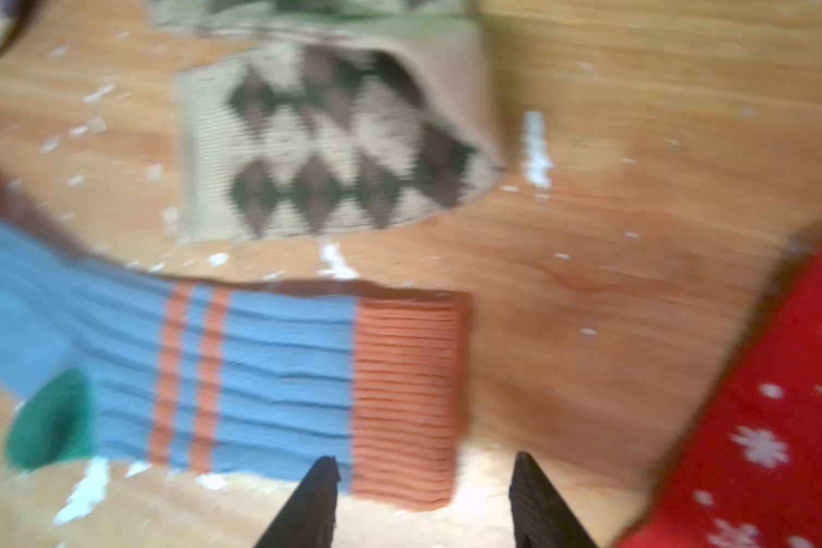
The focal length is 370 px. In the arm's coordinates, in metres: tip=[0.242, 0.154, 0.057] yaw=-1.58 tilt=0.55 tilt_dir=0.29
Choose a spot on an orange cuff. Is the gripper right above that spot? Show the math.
Orange cuff: pixel (405, 400)
Where the gripper would land: (449, 418)
Offset right in the picture: about -0.018 m
Offset up in the picture: about 0.005 m
Picture right, in the arm's axes = (cos(yaw), sin(yaw)) = (cos(-1.58), sin(-1.58)) = (-0.009, -1.000)
Picture up, in the arm's axes = (-sin(yaw), cos(yaw)) = (1.000, -0.009)
Move = offset right * picture right + offset up * picture up = -0.018 * (-0.009, -1.000) + 0.005 * (1.000, -0.009) = (0.005, 0.018) m
New position = tip + move = (0.242, 0.154) + (0.005, 0.018) = (0.247, 0.172) m
Distance to move = sqrt(0.005^2 + 0.018^2) = 0.019 m
Lined up (within 0.02 m)? 0.019 < 0.02, so yes
